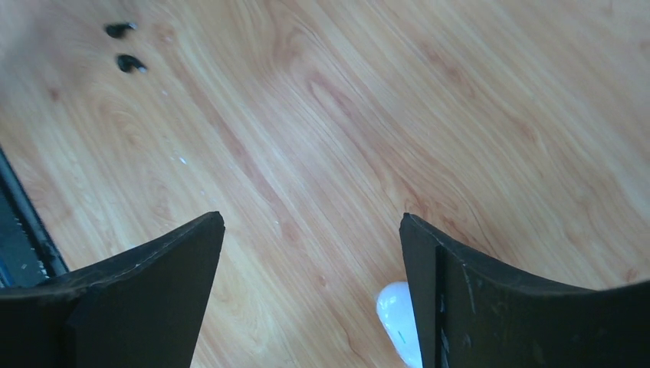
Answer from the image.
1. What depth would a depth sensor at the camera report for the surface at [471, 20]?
I'd estimate 9.2 inches.
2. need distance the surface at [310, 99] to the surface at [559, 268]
Around 8.7 inches, point to point.
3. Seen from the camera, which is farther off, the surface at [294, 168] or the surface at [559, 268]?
The surface at [294, 168] lies farther out.
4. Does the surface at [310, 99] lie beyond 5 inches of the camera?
Yes
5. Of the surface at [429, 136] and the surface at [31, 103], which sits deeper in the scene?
It would be the surface at [31, 103].
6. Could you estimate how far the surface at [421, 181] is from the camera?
9.8 inches, roughly.
